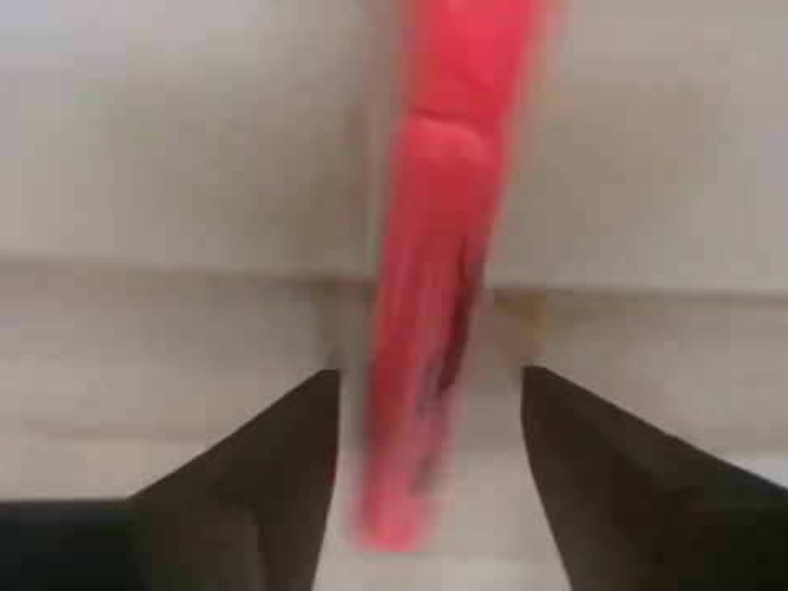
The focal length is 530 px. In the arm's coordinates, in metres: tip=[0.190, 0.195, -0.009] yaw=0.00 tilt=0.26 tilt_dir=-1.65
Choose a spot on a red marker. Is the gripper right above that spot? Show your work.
Red marker: pixel (430, 296)
Where the gripper would land: (435, 388)
Offset right in the image ≈ -0.003 m
Offset up in the image ≈ 0.024 m
Image right, in the arm's axes = (cos(yaw), sin(yaw)) = (cos(0.00), sin(0.00)) = (1.000, 0.000)
Image up, in the arm's axes = (-sin(yaw), cos(yaw)) = (0.000, 1.000)
Move = offset right · image right + offset up · image up = -0.003 · (1.000, 0.000) + 0.024 · (0.000, 1.000) = (-0.003, 0.024) m
Target = tip + move = (0.190, 0.195) + (-0.003, 0.024) = (0.187, 0.219) m
Length of the move = √((-0.003)² + 0.024²) = 0.024 m
Lined up (within 0.02 m)? 0.024 ≥ 0.02, so no
